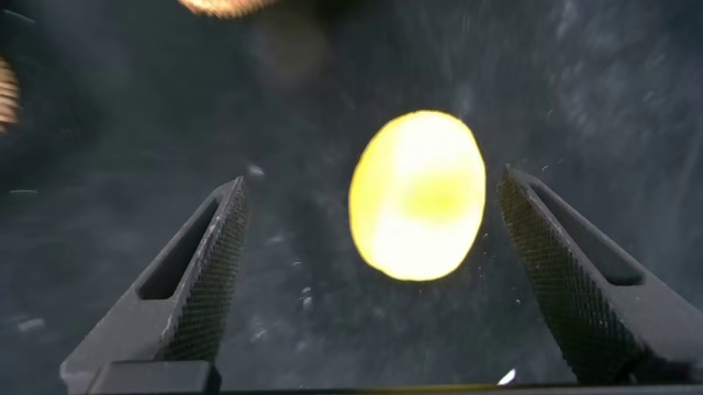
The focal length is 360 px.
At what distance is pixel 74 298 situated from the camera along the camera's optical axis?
0.161 m

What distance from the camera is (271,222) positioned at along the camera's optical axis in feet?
0.606

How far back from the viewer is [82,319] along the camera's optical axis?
16.2cm

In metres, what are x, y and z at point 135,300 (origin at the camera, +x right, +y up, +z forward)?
(-0.049, -0.024, 0.083)

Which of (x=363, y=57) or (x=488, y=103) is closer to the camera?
(x=363, y=57)

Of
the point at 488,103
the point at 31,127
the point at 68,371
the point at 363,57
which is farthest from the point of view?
the point at 488,103

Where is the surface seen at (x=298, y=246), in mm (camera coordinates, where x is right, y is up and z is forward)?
(-25, -27, 189)

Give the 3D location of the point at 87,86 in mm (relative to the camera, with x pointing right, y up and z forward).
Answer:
(-116, 50, 159)

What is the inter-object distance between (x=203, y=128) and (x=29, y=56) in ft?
0.249

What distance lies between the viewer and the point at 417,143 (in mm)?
156

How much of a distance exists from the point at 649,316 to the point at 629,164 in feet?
0.798

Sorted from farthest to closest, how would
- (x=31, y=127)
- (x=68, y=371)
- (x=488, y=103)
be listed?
(x=488, y=103), (x=31, y=127), (x=68, y=371)

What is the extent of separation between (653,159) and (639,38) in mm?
88

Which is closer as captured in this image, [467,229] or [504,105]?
[467,229]

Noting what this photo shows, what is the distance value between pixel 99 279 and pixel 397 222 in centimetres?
14.0

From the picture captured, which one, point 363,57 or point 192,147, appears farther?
point 363,57

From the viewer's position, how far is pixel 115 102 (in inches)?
6.38

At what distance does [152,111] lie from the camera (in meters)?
0.166

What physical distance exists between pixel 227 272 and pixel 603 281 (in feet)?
0.325

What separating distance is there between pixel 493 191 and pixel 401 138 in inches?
3.90

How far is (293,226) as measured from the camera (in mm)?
188

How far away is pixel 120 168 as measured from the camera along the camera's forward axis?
0.537 ft

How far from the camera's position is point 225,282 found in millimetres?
109
